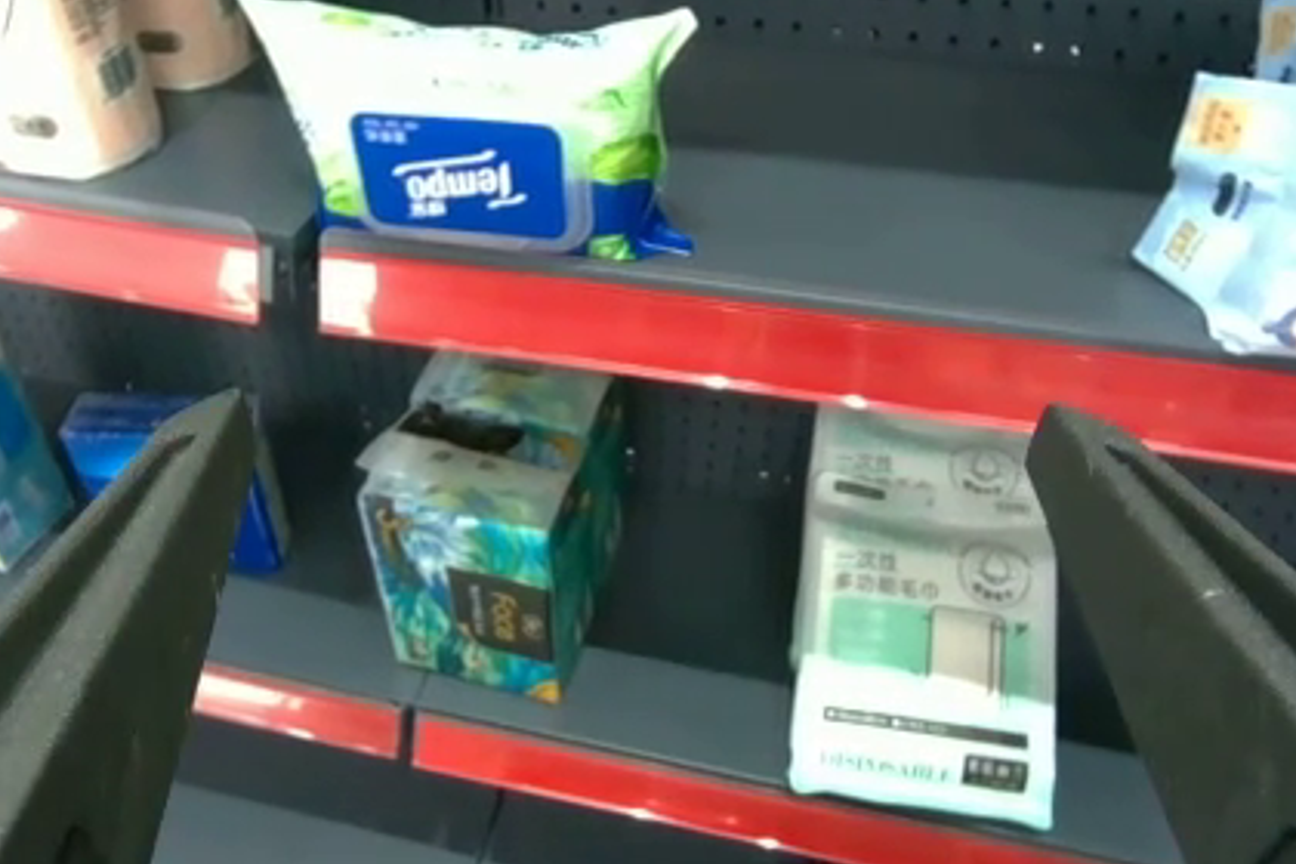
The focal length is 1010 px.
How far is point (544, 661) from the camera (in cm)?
70.6
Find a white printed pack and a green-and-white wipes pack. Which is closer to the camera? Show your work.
White printed pack: at (927, 556), depth ≈ 70.2 cm
Green-and-white wipes pack: at (482, 128), depth ≈ 42.1 cm
Comparison: 42.1 < 70.2
Answer: green-and-white wipes pack
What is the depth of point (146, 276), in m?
0.500
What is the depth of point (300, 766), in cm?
107.7
